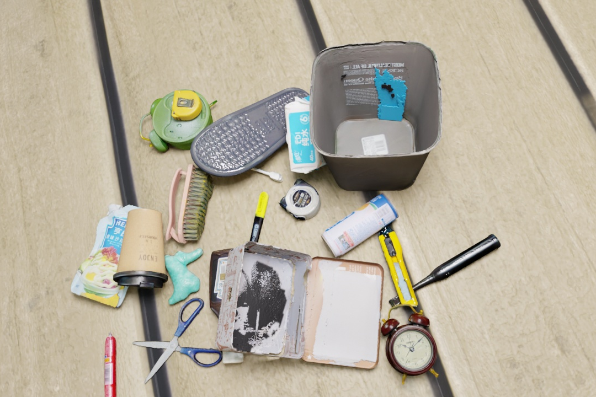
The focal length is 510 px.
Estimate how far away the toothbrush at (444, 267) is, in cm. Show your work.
Edges: (389, 302), (498, 239)
True size parallel to the image plane ≈ 21.5 cm
Apparent size = sqrt((498 - 389)^2 + (302 - 239)^2) = 126 px
Depth = focal length * true size / apparent size = 510 * 21.5 / 126 = 87.0 cm
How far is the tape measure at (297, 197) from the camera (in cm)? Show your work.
Edges: (288, 190), (317, 213)
True size parallel to the image plane ≈ 6.8 cm
Apparent size = sqrt((317 - 288)^2 + (213 - 190)^2) = 37 px
Depth = focal length * true size / apparent size = 510 * 6.8 / 37 = 93.7 cm
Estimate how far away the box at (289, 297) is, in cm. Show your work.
Edges: (221, 294), (380, 314)
True size parallel to the image plane ≈ 26.7 cm
Apparent size = sqrt((380 - 221)^2 + (314 - 294)^2) = 160 px
Depth = focal length * true size / apparent size = 510 * 26.7 / 160 = 85.1 cm
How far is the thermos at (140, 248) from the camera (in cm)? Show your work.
Edges: (140, 208), (140, 287)
True size parallel to the image plane ≈ 14.2 cm
Apparent size = 287 - 208 = 79 px
Depth = focal length * true size / apparent size = 510 * 14.2 / 79 = 91.7 cm
